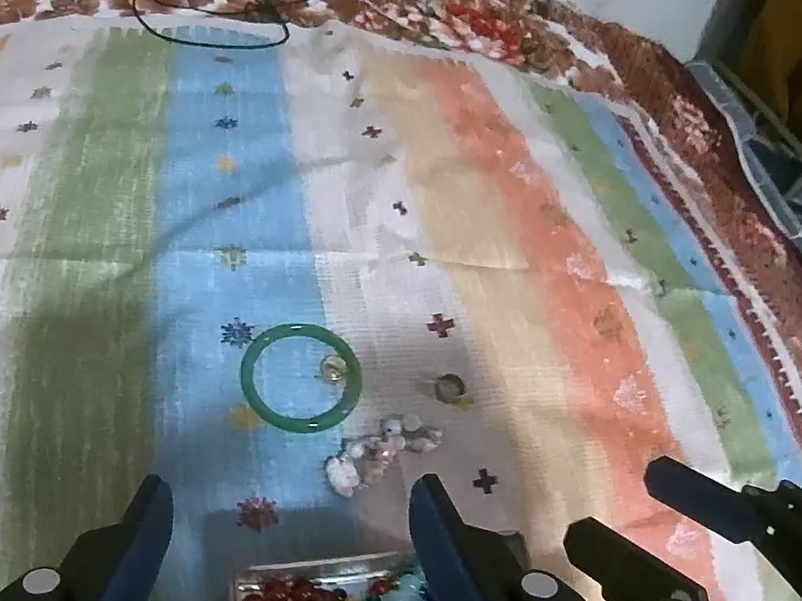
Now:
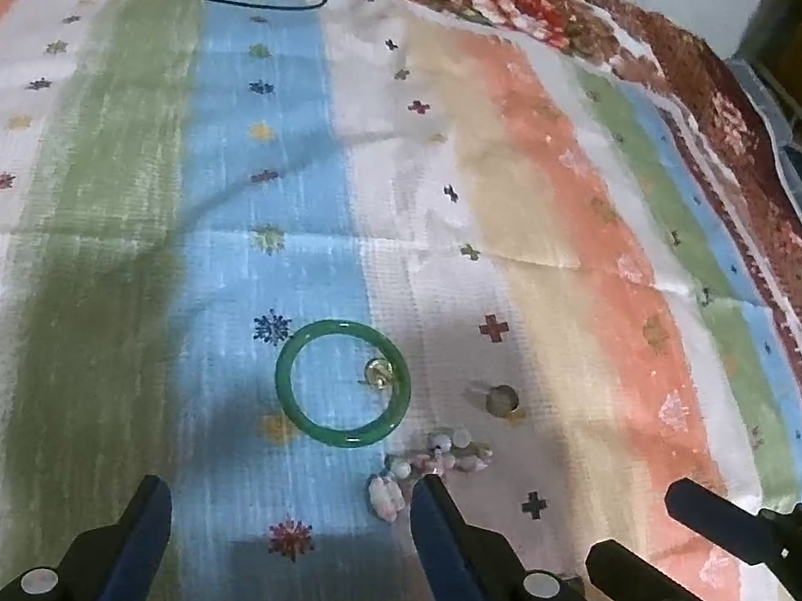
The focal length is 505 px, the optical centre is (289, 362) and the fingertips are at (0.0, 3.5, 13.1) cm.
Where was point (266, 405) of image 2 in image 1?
[232, 399]
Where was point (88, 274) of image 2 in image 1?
[73, 292]
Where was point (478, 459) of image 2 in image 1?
[427, 440]
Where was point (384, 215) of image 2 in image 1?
[337, 231]
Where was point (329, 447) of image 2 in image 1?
[289, 433]
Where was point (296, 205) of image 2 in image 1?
[257, 226]
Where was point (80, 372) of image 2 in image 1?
[69, 375]
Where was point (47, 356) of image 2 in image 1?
[40, 363]
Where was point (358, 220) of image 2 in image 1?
[313, 236]
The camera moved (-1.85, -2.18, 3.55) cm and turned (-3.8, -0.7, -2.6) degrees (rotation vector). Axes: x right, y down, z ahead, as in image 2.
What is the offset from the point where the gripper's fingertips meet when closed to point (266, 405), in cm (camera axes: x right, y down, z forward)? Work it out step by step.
Same point in image 1: (232, 399)
Lens distortion: small
Corrected for the turn = (232, 399) rotated by (3.8, 0.7, 2.6) degrees = (238, 363)
Disparity in y = 363 − 405 = -42 px
Pixels from centre = 363 − 362 = 1 px
Depth = (focal length × move down − pixels from centre × move ahead) / disparity = (505 × (-2.18) − 1 × 3.55) / (-42) = (-1100.9 − 3.55) / (-42) = -1104.45 / (-42) = 26.3 cm
Right of the camera = (x − centre x) × depth / focal length = (266 − 289) × 26.3 / 505 = -1.2 cm
Down from the camera = (y − centre y) × depth / focal length = (405 − 362) × 26.3 / 505 = 2.2 cm
Offset = (right, down, depth) − fingertips = (-1.2, 2.2, 26.3) − (0.0, 3.5, 13.1) = (-1.2, -1.3, 13.2) cm
Would closing now pinch that exact spot? no
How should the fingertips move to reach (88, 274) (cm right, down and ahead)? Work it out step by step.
Same point in image 1: (73, 292)
Lens distortion: large, but it mostly cancels out here
Corrected for the turn = (73, 292) rotated by (3.8, 0.7, 2.6) degrees = (82, 248)
Disparity in y = 248 − 274 = -26 px
Pixels from centre = 248 − 362 = -114 px
Depth = (focal length × move down − pixels from centre × move ahead) / disparity = (505 × (-2.18) − (-114) × 3.55) / (-26) = (-1100.9 − (-404.7)) / (-26) = -696.2 / (-26) = 26.8 cm
Right of the camera ≈ -11.4 cm
Down from the camera ≈ -5.0 cm
Offset = (right, down, depth) − fingertips = (-11.4, -5.0, 26.8) − (0.0, 3.5, 13.1) = (-11.4, -8.5, 13.7) cm
Would closing now pinch that exact spot? no
